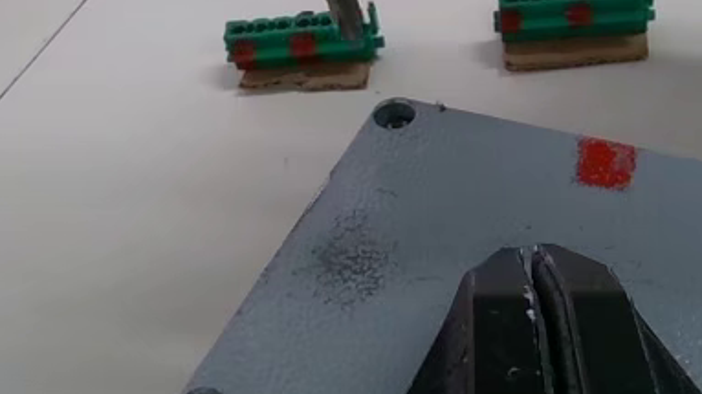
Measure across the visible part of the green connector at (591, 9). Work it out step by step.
True span: about 4.7 cm
Edges: (496, 21), (651, 2)
Span in the image = sqrt((651 - 496)^2 + (21 - 2)^2) = 156 px
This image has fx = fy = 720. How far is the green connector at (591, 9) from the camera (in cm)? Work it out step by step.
Depth = focal length * true span / span in the image = 720 * 4.7 / 156 = 21.7 cm
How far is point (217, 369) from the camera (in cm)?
10.1
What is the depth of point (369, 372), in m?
0.10
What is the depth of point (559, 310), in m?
0.09
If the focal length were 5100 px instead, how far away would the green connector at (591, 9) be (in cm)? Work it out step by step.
Depth = focal length * true span / span in the image = 5100 * 4.7 / 156 = 153.7 cm
